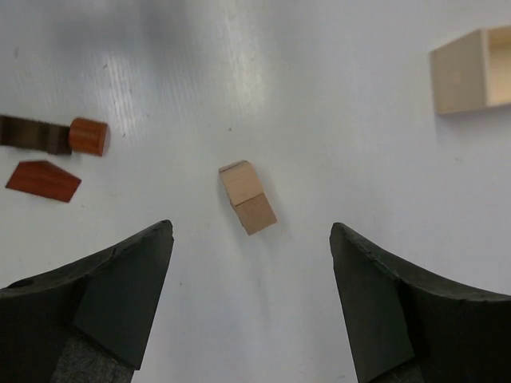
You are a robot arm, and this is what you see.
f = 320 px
With zero at the image's left edge, would a horizontal ruler reading at the red wedge exceed one at the tower?
Answer: no
Does a rightward nudge carry the red wedge toward the centre or away from the centre of the image?
Answer: toward the centre
Placing cropped thumbnails of the dark block seen at [28, 132] and the tower side by side in their original left-to-right order, which would be at the right end, the dark block seen at [28, 132] or the tower?
Answer: the tower
Suppose the image is rotated 180 degrees. Which of the dark block seen at [28, 132] or the tower would end up nearer the top edge?
Answer: the tower
In a NumPy image array indexed as img[row, col] with row 0 at the top, is the row index of the tower larger than that of the dark block seen at [28, 132]?
Answer: yes
